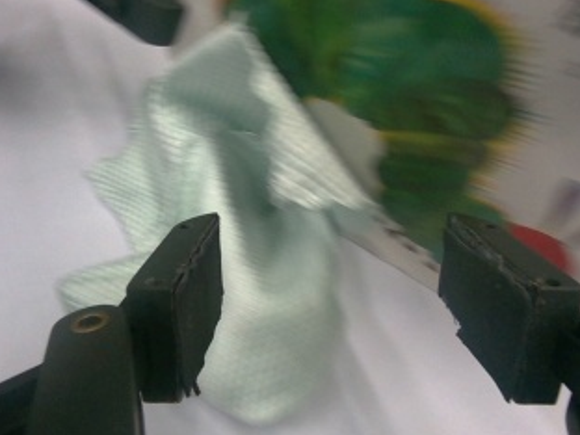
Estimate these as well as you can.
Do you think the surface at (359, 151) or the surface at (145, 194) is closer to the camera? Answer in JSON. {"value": "surface at (359, 151)"}
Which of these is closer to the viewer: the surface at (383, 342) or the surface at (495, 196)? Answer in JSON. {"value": "surface at (495, 196)"}
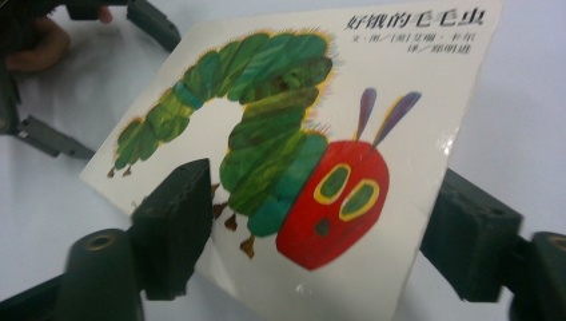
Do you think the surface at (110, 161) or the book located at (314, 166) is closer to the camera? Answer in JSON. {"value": "book located at (314, 166)"}
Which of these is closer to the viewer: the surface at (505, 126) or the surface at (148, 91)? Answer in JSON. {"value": "surface at (505, 126)"}
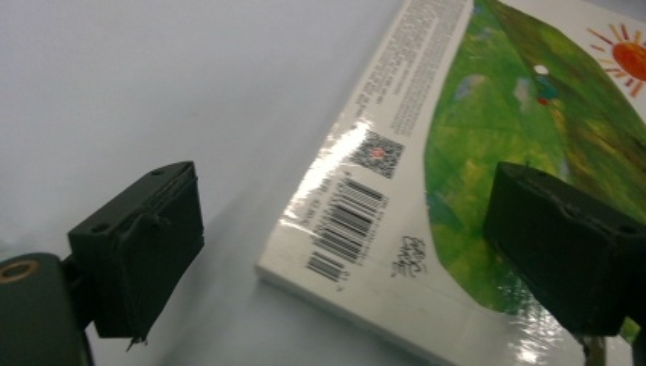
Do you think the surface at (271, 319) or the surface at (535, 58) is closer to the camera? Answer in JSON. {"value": "surface at (271, 319)"}
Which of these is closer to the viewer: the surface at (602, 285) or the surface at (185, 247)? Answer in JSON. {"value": "surface at (602, 285)"}
